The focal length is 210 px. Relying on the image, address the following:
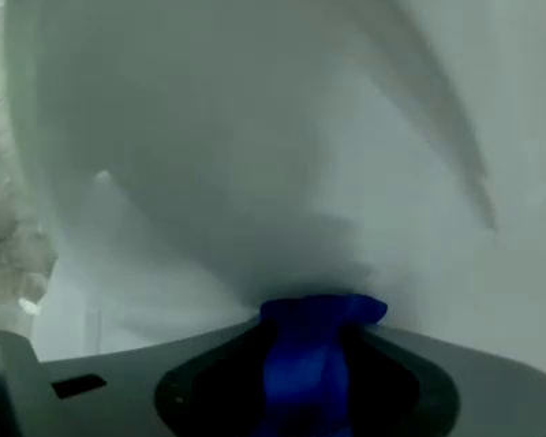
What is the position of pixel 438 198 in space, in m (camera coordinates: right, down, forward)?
(0.070, -0.009, 0.071)

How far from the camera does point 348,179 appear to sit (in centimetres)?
7.5

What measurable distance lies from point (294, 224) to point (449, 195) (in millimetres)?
70

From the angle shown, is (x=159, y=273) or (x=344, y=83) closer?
(x=344, y=83)

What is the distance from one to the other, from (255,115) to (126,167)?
0.060m

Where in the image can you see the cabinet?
(436, 85)

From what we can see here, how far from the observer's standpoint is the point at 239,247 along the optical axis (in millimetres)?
89

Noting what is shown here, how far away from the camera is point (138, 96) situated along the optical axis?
7.1 centimetres

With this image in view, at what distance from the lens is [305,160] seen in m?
0.075

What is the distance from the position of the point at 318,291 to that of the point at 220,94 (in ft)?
0.301

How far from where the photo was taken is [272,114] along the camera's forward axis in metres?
0.070

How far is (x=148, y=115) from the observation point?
0.073m

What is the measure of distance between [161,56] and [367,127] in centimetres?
8.4

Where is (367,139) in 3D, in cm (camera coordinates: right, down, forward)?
(3.5, -3.0, 7.0)

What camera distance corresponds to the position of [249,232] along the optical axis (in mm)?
87

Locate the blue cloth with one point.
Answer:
(313, 337)

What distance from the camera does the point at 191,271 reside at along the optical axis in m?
0.094
